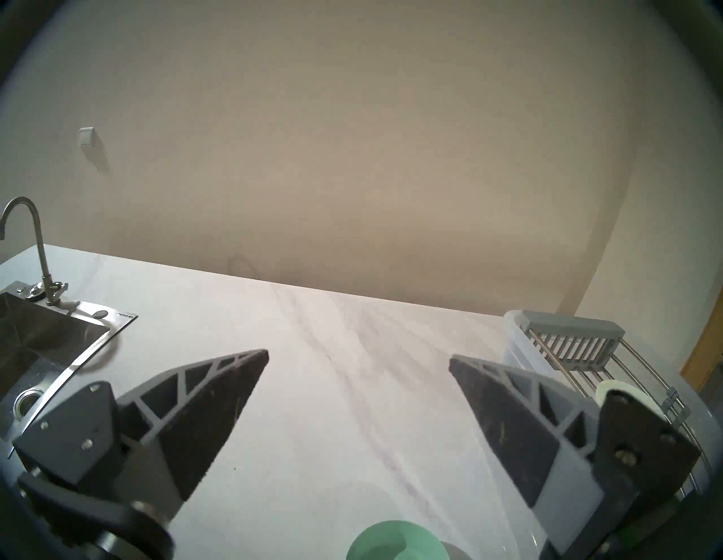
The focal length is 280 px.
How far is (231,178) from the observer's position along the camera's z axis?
37.50 inches

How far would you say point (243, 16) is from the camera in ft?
2.358

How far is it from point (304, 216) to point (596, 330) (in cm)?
91.7

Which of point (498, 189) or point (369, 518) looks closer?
point (369, 518)

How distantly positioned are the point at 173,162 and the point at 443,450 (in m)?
1.192

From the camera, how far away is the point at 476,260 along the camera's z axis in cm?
110.8

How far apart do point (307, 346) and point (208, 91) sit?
2.974 feet

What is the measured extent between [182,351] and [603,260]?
5.170 ft

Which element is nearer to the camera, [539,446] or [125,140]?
[539,446]

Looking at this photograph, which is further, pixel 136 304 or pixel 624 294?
pixel 624 294

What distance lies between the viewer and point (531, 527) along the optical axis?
304 mm

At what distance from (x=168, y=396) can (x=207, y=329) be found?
602 millimetres

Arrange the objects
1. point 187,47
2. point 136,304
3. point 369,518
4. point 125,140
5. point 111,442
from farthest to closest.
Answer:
point 125,140 > point 187,47 > point 136,304 > point 369,518 > point 111,442

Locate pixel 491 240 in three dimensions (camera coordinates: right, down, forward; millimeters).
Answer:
(530, -154, 1073)

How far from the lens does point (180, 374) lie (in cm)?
7.6

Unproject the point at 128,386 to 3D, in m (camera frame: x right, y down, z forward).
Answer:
(-0.405, 0.189, 0.413)

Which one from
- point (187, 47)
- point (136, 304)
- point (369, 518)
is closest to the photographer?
point (369, 518)

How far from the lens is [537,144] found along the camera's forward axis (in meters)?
0.916

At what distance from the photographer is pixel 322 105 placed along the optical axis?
0.864 metres

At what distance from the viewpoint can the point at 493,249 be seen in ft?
3.574

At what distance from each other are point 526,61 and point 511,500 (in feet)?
4.001

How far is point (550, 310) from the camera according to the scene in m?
1.210

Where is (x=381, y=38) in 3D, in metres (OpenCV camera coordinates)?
(0.071, -0.767, 0.772)
